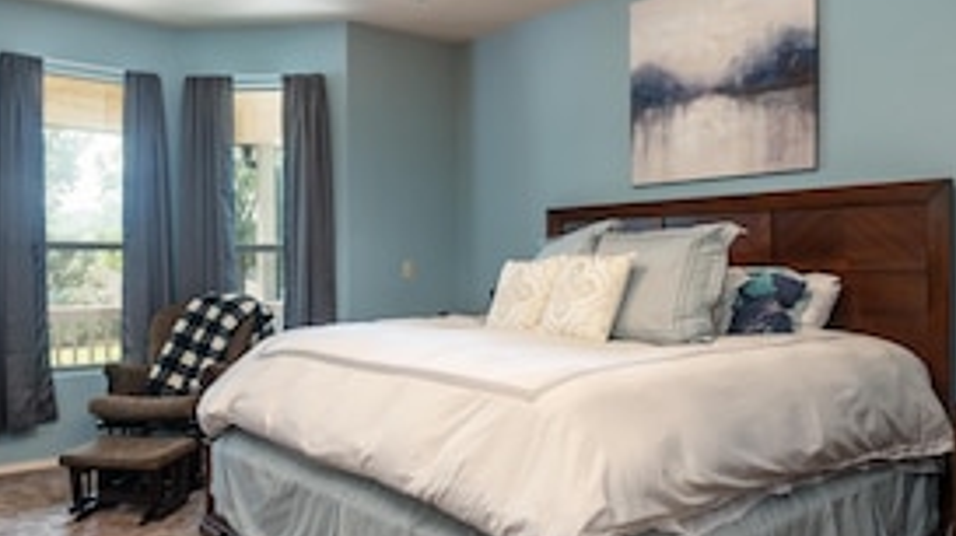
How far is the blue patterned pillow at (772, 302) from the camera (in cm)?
324.2
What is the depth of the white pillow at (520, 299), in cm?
338.5
